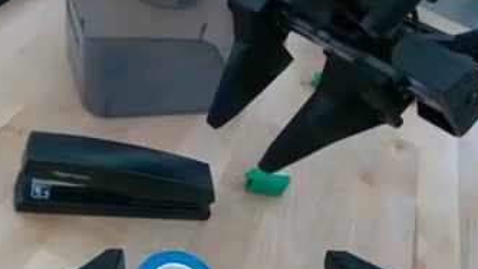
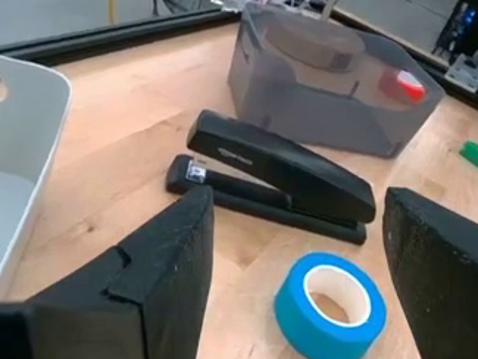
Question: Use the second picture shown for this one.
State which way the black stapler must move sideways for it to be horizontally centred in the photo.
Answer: left

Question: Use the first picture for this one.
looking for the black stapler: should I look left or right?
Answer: left

